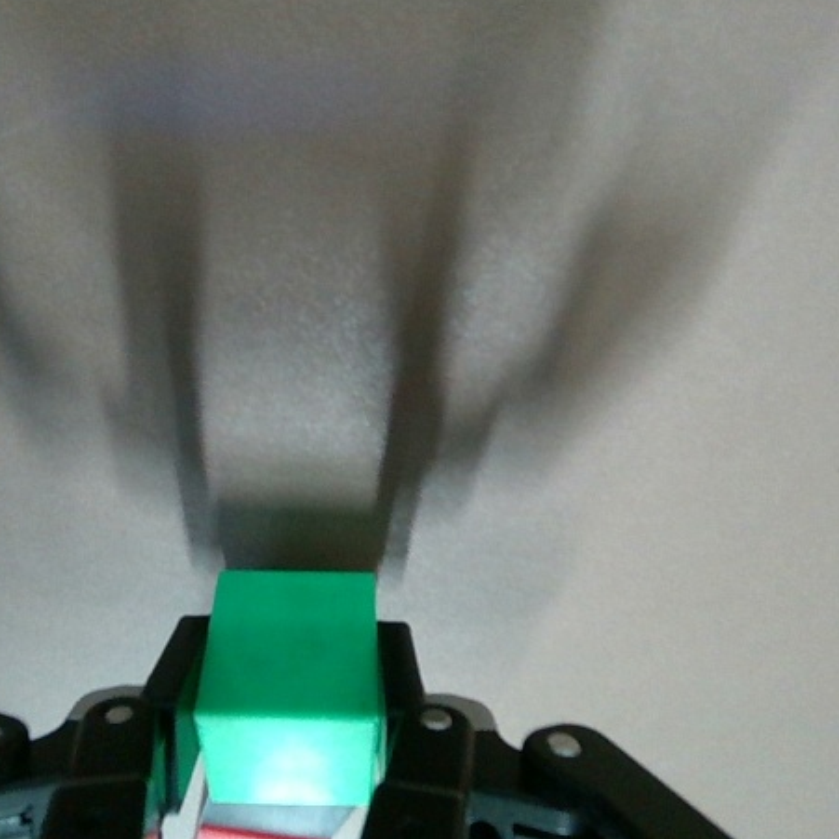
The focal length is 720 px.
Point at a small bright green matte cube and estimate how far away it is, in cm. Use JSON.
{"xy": [289, 700], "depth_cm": 12.2}
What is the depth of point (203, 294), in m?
0.12
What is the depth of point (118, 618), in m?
0.18
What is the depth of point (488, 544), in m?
0.15
